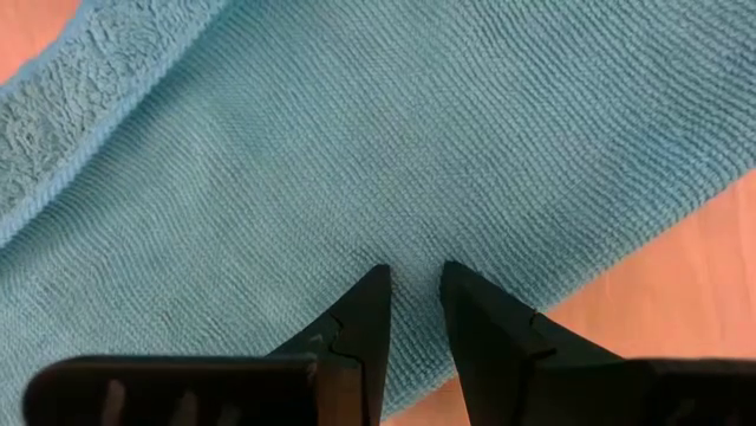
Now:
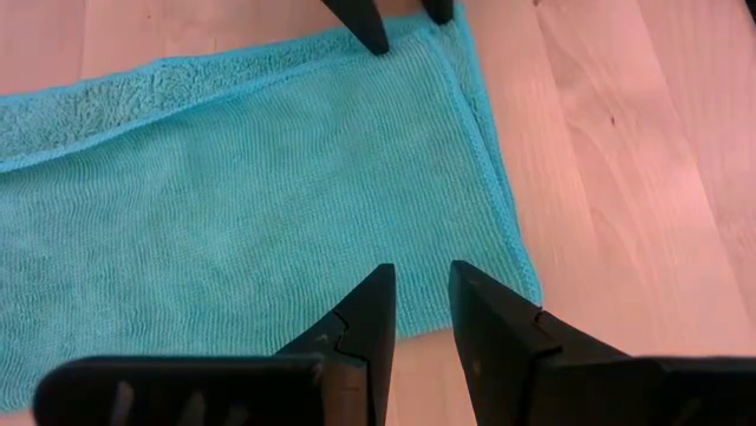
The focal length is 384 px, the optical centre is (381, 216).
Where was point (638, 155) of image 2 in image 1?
out of view
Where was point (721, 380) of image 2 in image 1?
on the gripper
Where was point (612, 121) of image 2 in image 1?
out of view
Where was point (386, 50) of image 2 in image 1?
moved
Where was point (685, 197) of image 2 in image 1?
out of view
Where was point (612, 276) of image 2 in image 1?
out of view
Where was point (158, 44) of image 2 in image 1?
out of view
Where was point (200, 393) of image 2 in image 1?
on the gripper
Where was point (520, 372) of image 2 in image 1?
on the gripper
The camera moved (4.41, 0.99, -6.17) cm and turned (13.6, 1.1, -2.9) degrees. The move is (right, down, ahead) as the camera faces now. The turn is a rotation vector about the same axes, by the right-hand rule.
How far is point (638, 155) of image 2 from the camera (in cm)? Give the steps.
In image 1: out of view, so can't triangulate
Estimated depth ≈ 16.3 cm
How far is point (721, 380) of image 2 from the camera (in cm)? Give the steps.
In image 1: it moves with the camera, so can't triangulate
Estimated depth ≈ 3.4 cm
